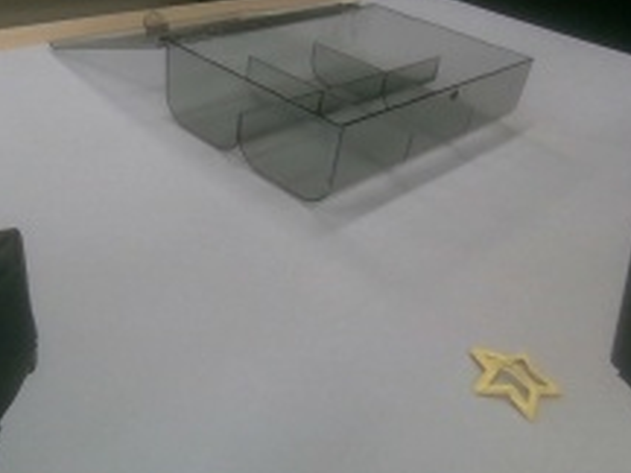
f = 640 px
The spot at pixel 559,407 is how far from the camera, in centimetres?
21.8 cm.

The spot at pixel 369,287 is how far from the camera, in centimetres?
25.2 cm.

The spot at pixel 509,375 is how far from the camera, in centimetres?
22.6 cm.

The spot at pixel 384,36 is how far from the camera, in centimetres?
44.3 cm.

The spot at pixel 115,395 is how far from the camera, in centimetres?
18.9 cm.

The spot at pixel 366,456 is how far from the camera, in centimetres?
18.8 cm.

